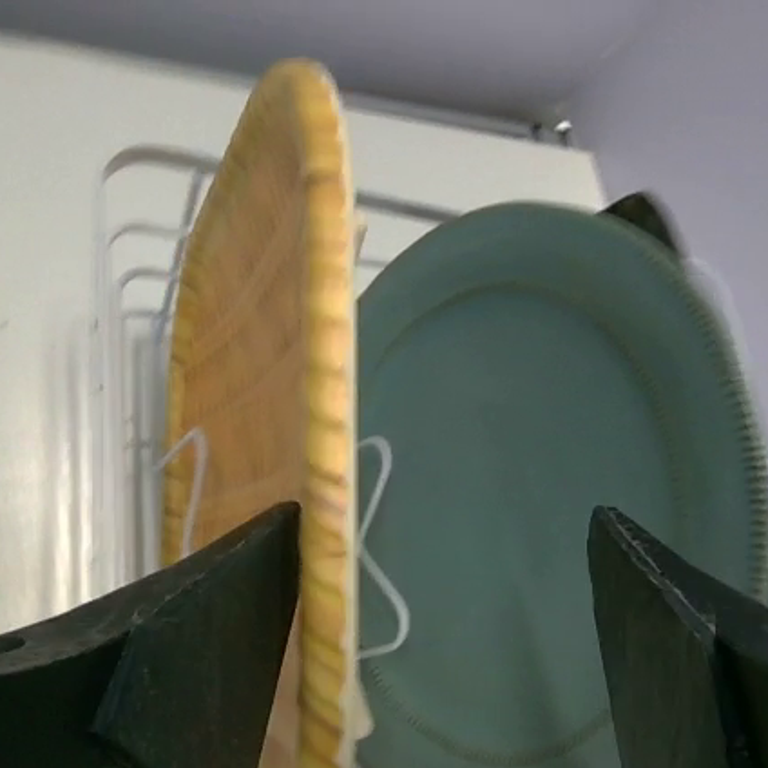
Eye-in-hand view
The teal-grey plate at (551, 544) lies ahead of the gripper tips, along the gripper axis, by 0.039 meters.
